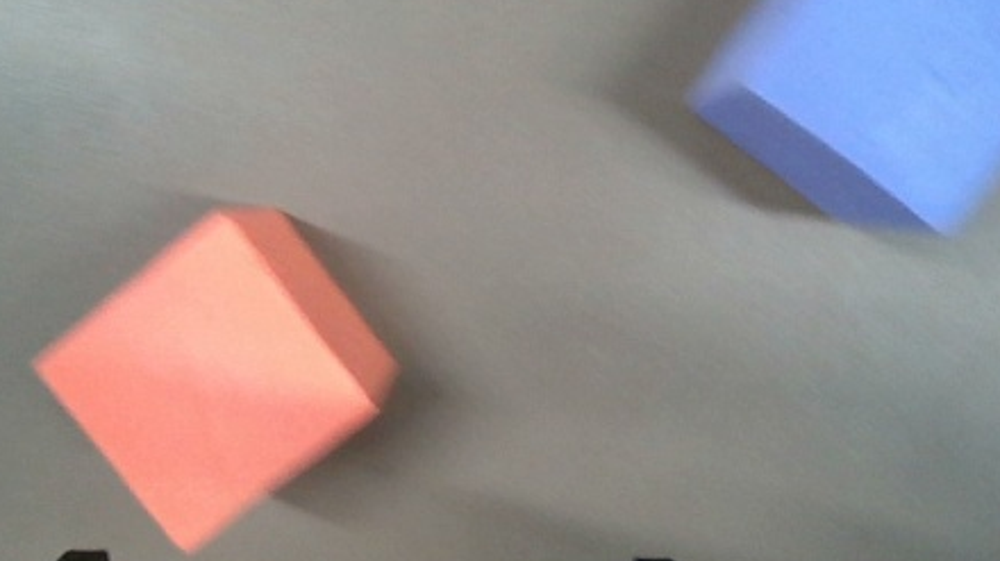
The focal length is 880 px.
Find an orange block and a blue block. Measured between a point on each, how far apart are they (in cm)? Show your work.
Orange block: at (230, 362), depth ≈ 21.0 cm
Blue block: at (912, 44), depth ≈ 19.1 cm
Gap across the image ≈ 16.9 cm
Depth gap = 21.0 - 19.1 = 1.9 cm
Total distance = sqrt(gap across the image^2 + depth gap^2) = sqrt(16.9^2 + 1.9^2) = 17.0 cm
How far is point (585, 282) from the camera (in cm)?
26.5
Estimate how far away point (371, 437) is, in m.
0.271
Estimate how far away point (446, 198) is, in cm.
26.5
